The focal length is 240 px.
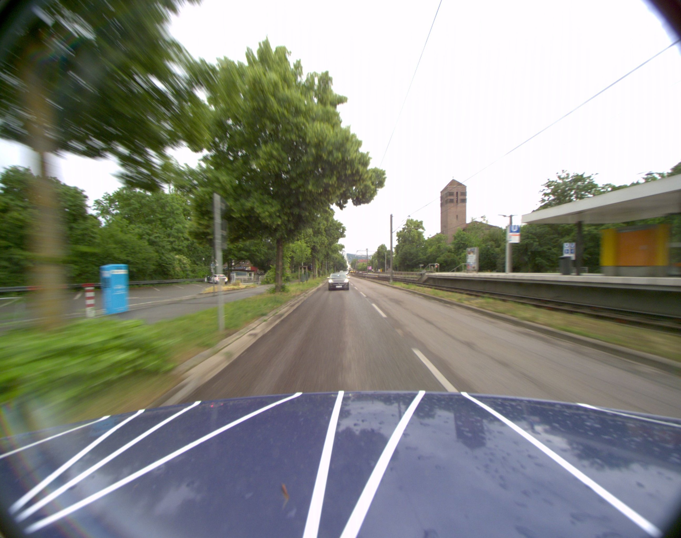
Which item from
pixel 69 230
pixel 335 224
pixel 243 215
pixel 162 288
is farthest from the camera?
pixel 335 224

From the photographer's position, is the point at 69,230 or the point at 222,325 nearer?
the point at 222,325

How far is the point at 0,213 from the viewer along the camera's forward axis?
16.7m

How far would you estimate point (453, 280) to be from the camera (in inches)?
800

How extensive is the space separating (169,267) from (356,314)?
29.2m

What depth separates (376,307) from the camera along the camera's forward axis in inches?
408

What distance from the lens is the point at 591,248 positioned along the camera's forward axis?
30417mm

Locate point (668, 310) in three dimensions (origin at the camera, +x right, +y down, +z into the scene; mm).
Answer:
(9778, 1171, 7166)

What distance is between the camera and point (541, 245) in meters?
35.7

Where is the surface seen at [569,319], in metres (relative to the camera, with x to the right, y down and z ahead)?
(6.85, 1.44, 7.18)

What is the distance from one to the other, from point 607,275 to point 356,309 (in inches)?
422

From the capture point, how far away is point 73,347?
289 cm

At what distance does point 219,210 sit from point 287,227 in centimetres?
706

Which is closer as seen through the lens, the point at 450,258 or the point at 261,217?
the point at 261,217

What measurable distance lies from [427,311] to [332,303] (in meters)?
4.72

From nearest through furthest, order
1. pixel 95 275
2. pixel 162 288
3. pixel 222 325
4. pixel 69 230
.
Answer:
1. pixel 222 325
2. pixel 69 230
3. pixel 95 275
4. pixel 162 288

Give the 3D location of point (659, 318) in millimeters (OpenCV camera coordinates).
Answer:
(9800, 1437, 7370)

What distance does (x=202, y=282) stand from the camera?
37.9 m

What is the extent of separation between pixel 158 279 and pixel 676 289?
3853 centimetres

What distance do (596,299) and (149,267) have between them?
34.5 m

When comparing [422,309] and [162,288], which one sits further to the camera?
[162,288]

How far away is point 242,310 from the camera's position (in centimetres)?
883

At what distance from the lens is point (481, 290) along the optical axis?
16347 mm
